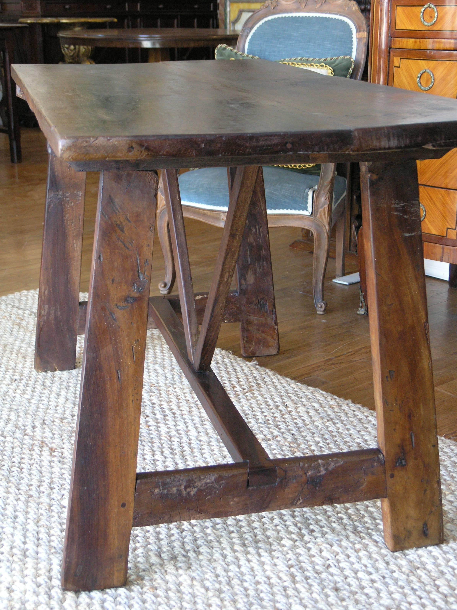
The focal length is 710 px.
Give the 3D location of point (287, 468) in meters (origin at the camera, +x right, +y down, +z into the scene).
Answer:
(0.08, 0.23, 1.01)

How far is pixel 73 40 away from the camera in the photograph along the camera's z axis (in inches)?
148

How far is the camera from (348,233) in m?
2.61

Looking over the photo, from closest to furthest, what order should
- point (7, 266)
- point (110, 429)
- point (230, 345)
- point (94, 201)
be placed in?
1. point (110, 429)
2. point (230, 345)
3. point (7, 266)
4. point (94, 201)

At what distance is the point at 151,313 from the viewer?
5.62 ft

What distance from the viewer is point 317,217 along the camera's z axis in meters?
2.00

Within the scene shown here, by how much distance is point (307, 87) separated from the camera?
1.20 metres

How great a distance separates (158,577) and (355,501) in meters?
0.30

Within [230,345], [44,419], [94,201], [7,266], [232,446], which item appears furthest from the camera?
[94,201]

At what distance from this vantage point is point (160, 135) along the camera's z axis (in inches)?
30.1

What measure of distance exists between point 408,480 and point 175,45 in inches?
115

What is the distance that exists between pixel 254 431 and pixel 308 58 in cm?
131

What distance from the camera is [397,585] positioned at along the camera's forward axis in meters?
0.98

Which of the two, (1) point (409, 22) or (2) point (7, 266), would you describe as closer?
(1) point (409, 22)

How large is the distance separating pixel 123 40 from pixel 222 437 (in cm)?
280

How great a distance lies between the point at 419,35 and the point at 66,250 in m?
1.20

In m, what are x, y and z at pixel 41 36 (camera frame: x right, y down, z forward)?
(-1.66, -2.39, 6.33)

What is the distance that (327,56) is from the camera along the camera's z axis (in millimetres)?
2201

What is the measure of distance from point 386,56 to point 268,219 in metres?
0.63

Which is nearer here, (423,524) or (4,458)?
(423,524)

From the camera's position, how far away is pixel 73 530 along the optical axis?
94cm

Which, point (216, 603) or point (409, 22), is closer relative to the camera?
point (216, 603)

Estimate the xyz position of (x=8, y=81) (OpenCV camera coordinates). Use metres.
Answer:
(-1.41, -1.43, 4.56)
